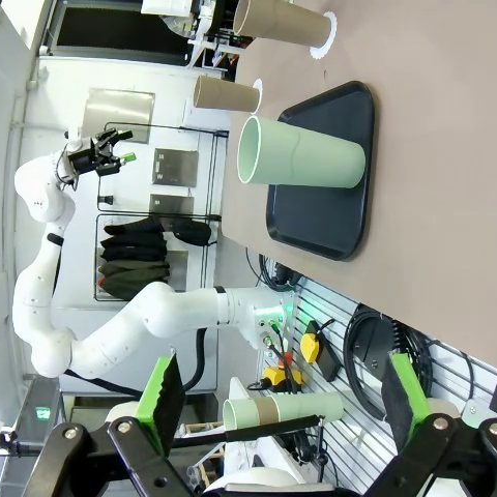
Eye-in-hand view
Question: Does the mint cup at pixel (279, 152) fit in 20 centimetres of space side to side?
Answer: yep

Question: How long is the mint cup at pixel (279, 152) (centimetres)? A rough figure will do. Leave out the unit.
Answer: 17

Question: What's the length of the vector from the white coaster at pixel (318, 52) to the mint cup at pixel (279, 152) (centimetres)? A rough figure will do. Leave out the unit.
Answer: 32

Question: From where this photo was taken, how far away is the mint cup at pixel (279, 152) (centimetres)? A rough figure will do. Leave out the unit.
Answer: 43

Question: What's the distance from my viewpoint to the white coaster at pixel (318, 52) (centimetres)? A rough figure will do. Leave out the unit.
Answer: 62

